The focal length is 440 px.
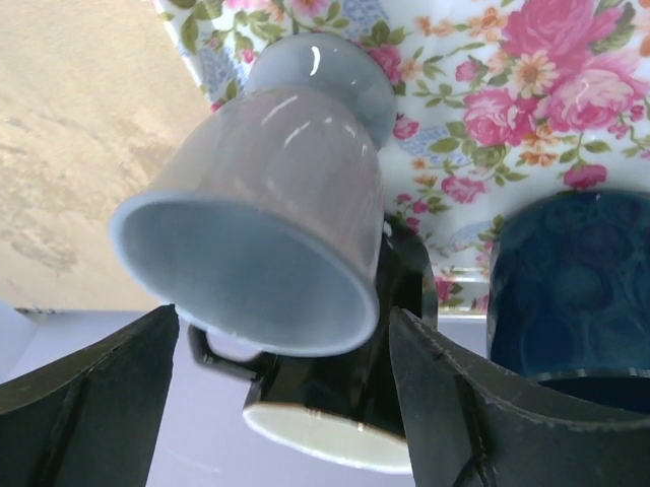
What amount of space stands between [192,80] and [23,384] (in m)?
0.16

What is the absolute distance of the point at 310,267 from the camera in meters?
0.16

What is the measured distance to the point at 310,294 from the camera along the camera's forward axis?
0.518ft

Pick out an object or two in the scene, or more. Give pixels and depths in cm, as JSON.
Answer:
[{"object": "dark blue mug", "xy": [601, 284], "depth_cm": 16.3}, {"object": "floral tray", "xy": [581, 61], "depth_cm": 15.3}, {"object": "pale blue mug", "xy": [276, 203], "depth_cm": 12.3}, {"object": "black mug", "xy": [347, 396], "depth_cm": 16.8}]

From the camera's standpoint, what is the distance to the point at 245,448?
0.38m

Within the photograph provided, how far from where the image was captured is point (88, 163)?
26.3cm

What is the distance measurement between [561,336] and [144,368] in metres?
0.14

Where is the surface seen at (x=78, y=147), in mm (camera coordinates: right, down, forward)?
(-147, -57, 253)

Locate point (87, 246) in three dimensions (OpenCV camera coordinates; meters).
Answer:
(-0.195, 0.002, 0.349)

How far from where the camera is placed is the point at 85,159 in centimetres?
26.1

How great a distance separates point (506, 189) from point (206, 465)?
0.34m

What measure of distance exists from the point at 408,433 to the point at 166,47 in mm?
180

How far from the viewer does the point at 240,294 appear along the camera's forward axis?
0.544 feet

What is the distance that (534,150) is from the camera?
0.606ft

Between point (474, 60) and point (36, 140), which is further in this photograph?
point (36, 140)

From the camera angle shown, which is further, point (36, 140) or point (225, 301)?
point (36, 140)

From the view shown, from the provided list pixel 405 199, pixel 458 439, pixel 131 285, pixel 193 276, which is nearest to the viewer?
pixel 458 439

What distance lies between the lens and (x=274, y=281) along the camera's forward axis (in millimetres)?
164
